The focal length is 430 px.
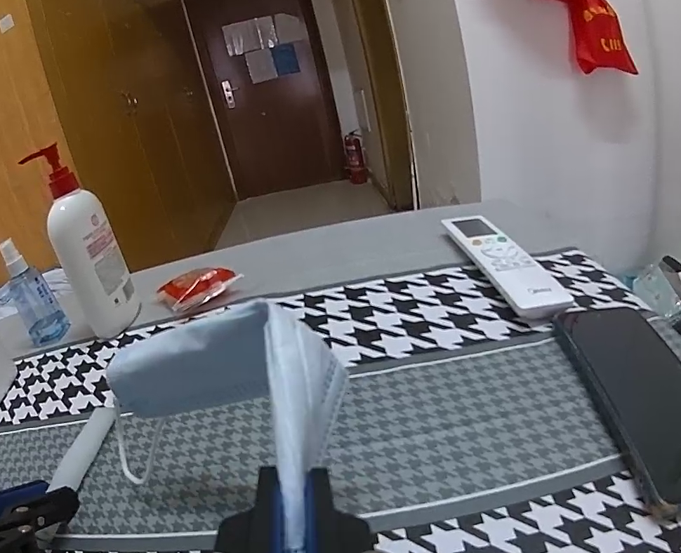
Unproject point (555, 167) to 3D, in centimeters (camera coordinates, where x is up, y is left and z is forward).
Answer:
(38.8, -70.5, 126.4)

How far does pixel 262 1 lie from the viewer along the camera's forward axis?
3150 mm

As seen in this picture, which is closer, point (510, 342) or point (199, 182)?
point (510, 342)

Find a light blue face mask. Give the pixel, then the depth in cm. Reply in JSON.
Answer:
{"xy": [220, 360], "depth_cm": 15.2}

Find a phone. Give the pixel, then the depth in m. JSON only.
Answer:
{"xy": [649, 403], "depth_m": 0.187}

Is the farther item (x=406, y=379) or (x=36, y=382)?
(x=36, y=382)

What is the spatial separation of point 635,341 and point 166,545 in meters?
0.306

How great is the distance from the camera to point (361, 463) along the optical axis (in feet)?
0.670

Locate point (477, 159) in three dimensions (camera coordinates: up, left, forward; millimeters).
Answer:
(374, -424, 1256)

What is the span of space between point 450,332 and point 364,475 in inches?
5.19

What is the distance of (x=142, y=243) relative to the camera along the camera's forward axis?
1691mm

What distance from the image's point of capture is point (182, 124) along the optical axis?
2.602 m

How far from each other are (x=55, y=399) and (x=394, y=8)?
194.5cm

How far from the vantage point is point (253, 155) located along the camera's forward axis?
12.249 feet

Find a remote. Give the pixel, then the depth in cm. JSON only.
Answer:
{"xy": [506, 262], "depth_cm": 33.8}

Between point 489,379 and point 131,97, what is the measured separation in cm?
213.2

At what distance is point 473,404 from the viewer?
0.230 meters

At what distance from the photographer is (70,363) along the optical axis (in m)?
0.347

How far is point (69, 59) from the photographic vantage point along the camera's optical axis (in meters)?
1.241

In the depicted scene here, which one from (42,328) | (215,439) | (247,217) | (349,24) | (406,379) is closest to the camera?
(215,439)
